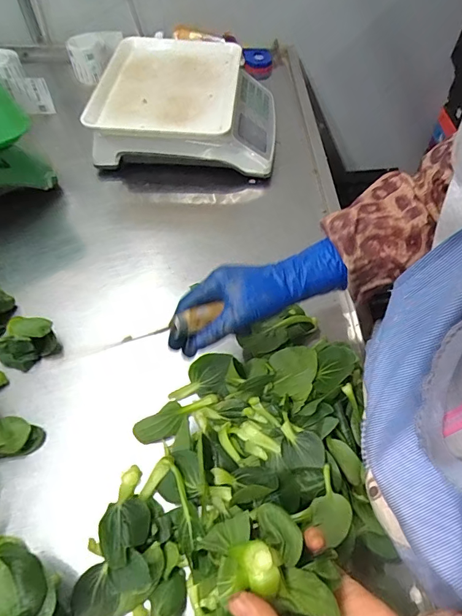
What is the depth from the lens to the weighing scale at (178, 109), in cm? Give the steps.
Opposite edges: (79, 118), (276, 117)
Actual size across the line of sight ≈ 33.0 cm
Size in pixels = sqrt((276 - 79)^2 + (118 - 117)^2) = 197 px
Focal length ≈ 420 px
Distance from the camera = focal length * actual size / size in pixels = 420 * 33.0 / 197 = 70.4 cm
